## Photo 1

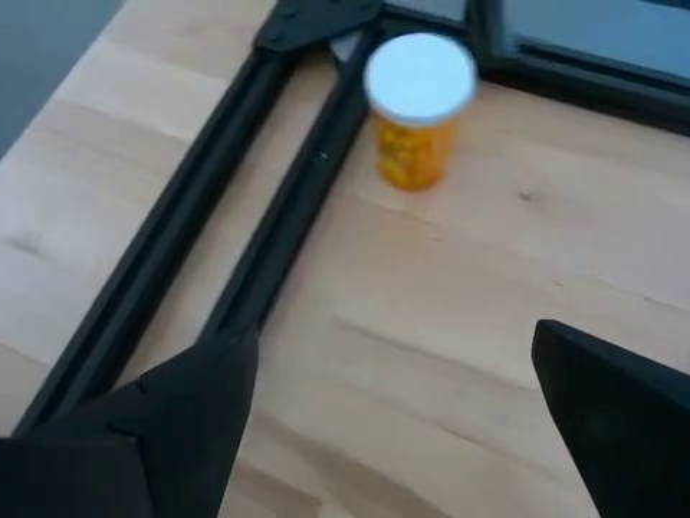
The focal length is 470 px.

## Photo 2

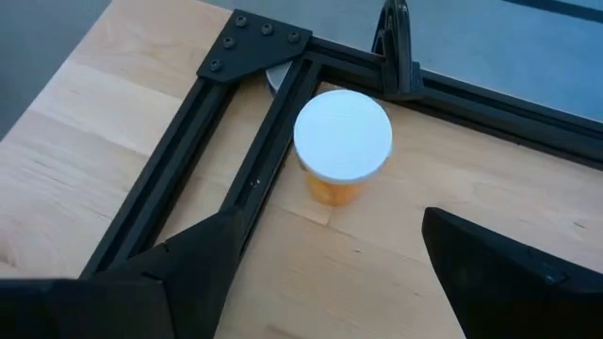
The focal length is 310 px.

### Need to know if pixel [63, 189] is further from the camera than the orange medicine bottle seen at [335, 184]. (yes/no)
Yes

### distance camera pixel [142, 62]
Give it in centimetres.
24.0 cm

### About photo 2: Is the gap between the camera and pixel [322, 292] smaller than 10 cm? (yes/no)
No

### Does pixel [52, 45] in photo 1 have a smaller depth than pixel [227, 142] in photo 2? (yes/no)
No

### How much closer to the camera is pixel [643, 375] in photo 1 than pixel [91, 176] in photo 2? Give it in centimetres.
13.5 cm

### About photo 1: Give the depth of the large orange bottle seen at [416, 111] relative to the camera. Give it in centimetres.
19.5 cm

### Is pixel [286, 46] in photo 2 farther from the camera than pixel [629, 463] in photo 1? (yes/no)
Yes

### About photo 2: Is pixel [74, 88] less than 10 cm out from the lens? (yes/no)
No

